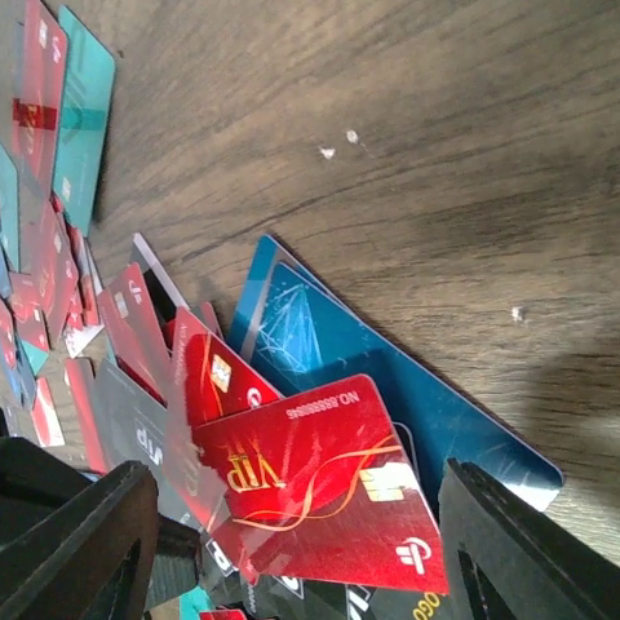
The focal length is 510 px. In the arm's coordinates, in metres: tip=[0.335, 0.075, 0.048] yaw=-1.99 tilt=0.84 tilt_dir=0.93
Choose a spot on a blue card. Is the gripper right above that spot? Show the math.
Blue card: at (397, 388)
Where the gripper would land: (394, 438)
Offset right in the picture ≈ -0.004 m
Offset up in the picture ≈ 0.010 m
Picture right, in the arm's axes = (cos(yaw), sin(yaw)) = (cos(-1.99), sin(-1.99)) = (-0.407, -0.913)
Picture up, in the arm's axes = (-sin(yaw), cos(yaw)) = (0.913, -0.407)
Move = offset right × picture right + offset up × picture up = -0.004 × (-0.407, -0.913) + 0.010 × (0.913, -0.407) = (0.011, 0.000) m
New position = tip + move = (0.335, 0.075) + (0.011, 0.000) = (0.346, 0.075) m
Length of the move = √(0.011² + 0.000²) = 0.011 m
Lined up (within 0.02 m)? 0.011 < 0.02, so yes
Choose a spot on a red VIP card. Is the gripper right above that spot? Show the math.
Red VIP card: at (308, 485)
Where the gripper would land: (394, 438)
Offset right in the picture ≈ -0.028 m
Offset up in the picture ≈ -0.026 m
Picture right, in the arm's axes = (cos(yaw), sin(yaw)) = (cos(-1.99), sin(-1.99)) = (-0.407, -0.913)
Picture up, in the arm's axes = (-sin(yaw), cos(yaw)) = (0.913, -0.407)
Move = offset right × picture right + offset up × picture up = -0.028 × (-0.407, -0.913) + (-0.026) × (0.913, -0.407) = (-0.012, 0.036) m
New position = tip + move = (0.335, 0.075) + (-0.012, 0.036) = (0.323, 0.111) m
Length of the move = √((-0.012)² + 0.036²) = 0.038 m
Lined up (within 0.02 m)? 0.038 ≥ 0.02, so no
